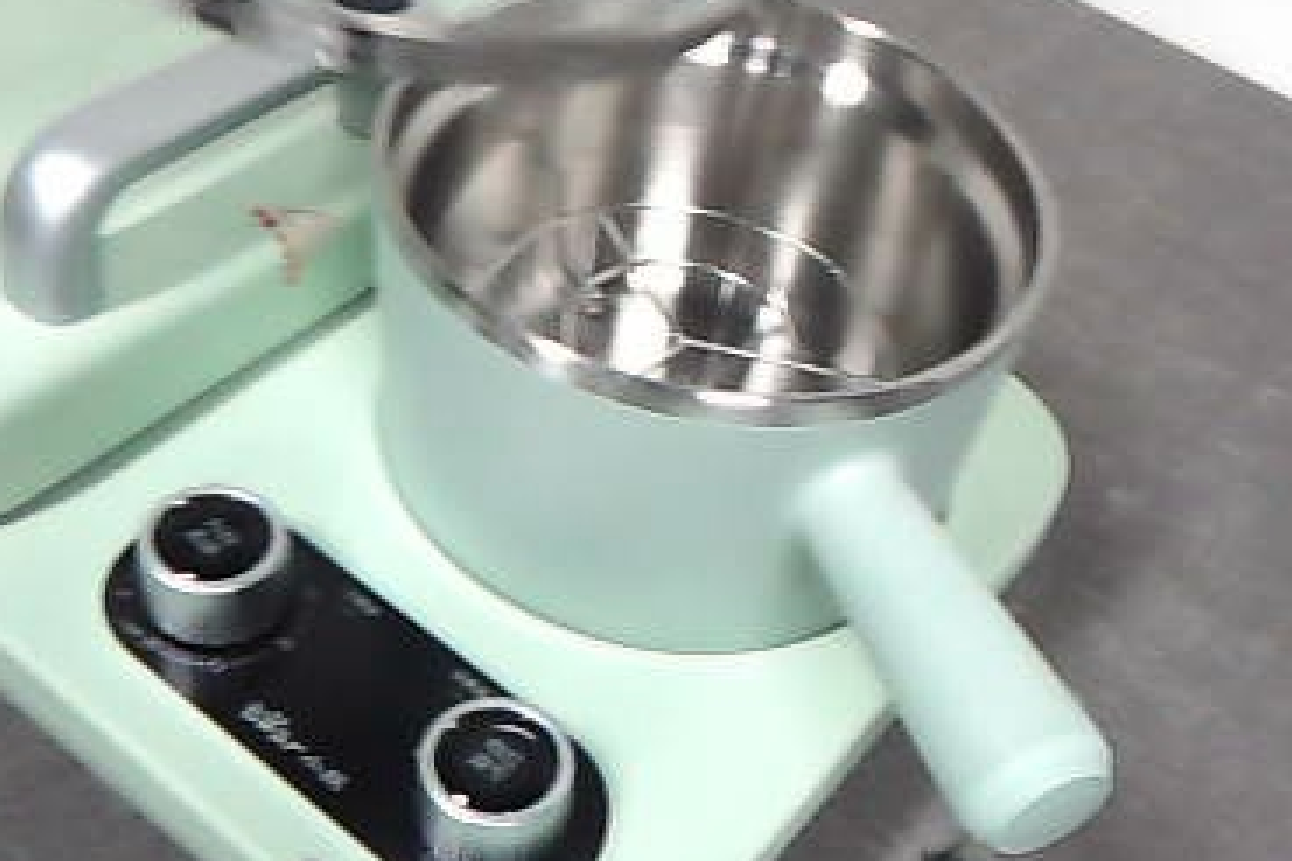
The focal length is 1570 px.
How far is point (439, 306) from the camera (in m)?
0.33
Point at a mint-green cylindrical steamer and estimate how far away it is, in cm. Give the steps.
Position in the image: (709, 302)
Edges: (392, 478), (981, 414)
Size in pixels = √((981 - 392)² + (478 - 414)²) = 592 px
True size ≈ 14.2 cm
Distance = focal length · true size / size in pixels = 1570 · 14.2 / 592 = 37.7 cm
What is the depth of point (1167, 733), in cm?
45.0
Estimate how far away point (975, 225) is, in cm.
37.7
